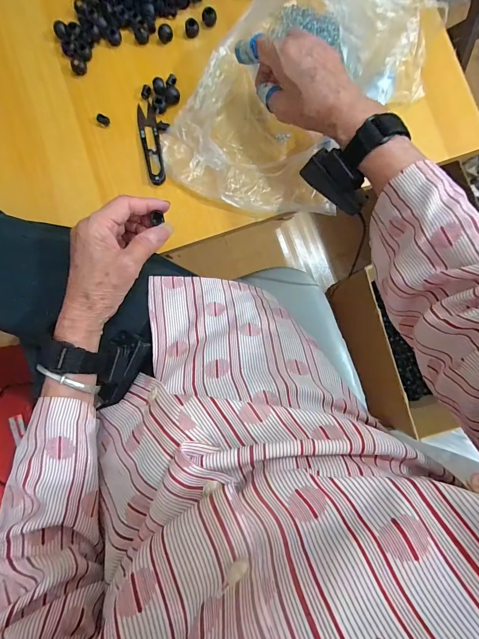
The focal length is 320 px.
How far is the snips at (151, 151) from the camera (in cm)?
37.9
